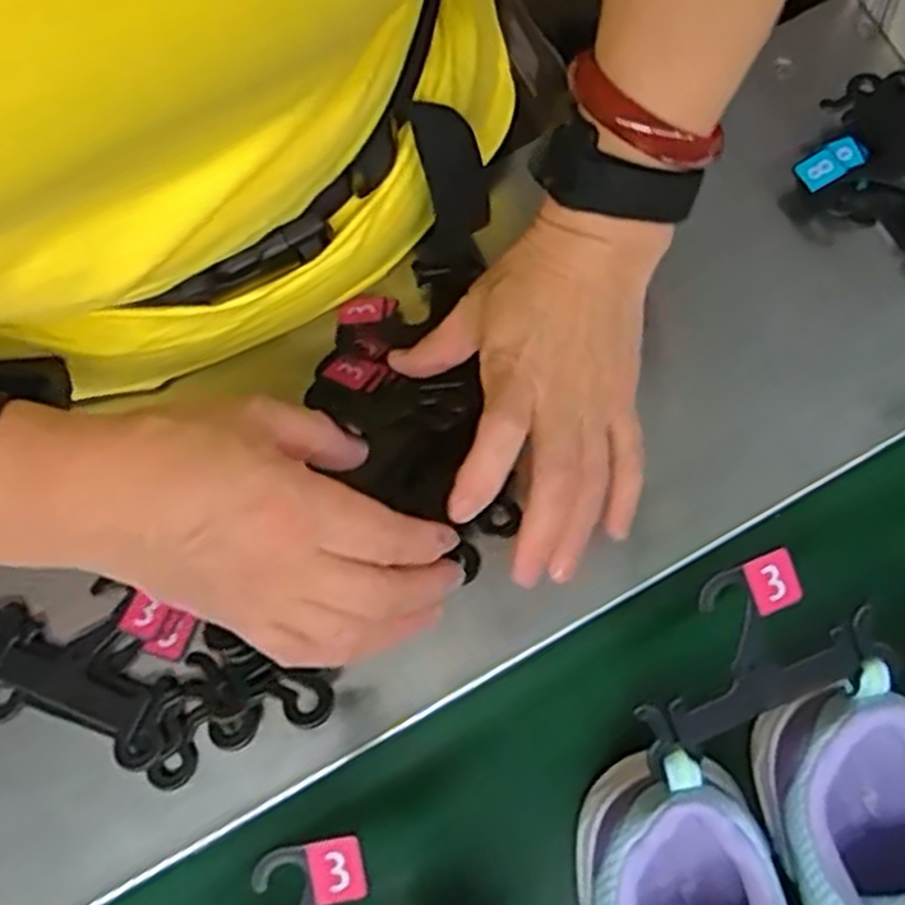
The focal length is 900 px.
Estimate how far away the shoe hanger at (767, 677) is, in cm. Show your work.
Edge pixels: (648, 755), (868, 610)
Physical size ≈ 10.1 cm
Size in pixels = √((868 − 648)² + (755 − 610)²) = 263 px
Distance = focal length × physical size / size in pixels = 900 × 10.1 / 263 = 34.6 cm
